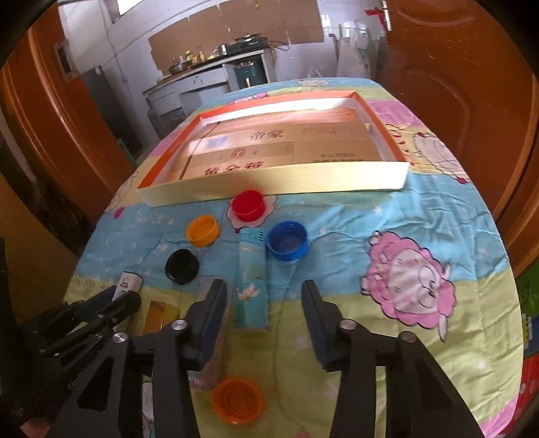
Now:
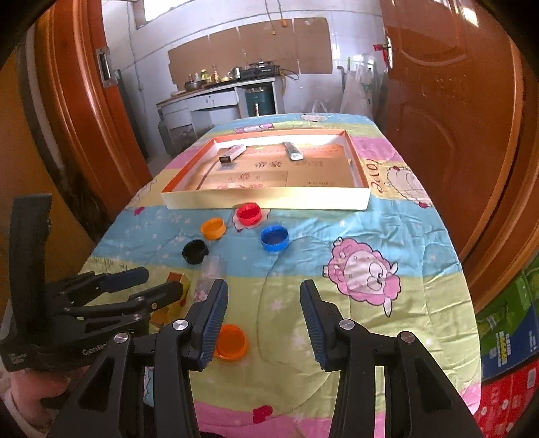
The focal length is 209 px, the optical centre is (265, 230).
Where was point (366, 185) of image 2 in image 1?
[399, 155]
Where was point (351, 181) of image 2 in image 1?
[374, 150]
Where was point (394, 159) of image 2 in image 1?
[415, 124]
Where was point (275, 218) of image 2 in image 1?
[285, 208]
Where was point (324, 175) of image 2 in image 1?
[340, 145]
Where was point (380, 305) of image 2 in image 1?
[435, 328]
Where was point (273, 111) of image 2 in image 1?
[266, 83]
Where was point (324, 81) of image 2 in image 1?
[316, 50]
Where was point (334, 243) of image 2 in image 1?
[370, 241]
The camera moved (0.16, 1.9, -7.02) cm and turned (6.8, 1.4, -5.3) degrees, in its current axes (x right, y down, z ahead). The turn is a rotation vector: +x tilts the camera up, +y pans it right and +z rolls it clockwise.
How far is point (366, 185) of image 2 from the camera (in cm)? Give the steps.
Same point in image 1: (399, 155)
Lens distortion: too large to triangulate
Estimated depth: about 23.4 cm
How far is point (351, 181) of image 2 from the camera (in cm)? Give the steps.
Same point in image 1: (374, 150)
Lens distortion: too large to triangulate
Estimated depth: about 29.0 cm
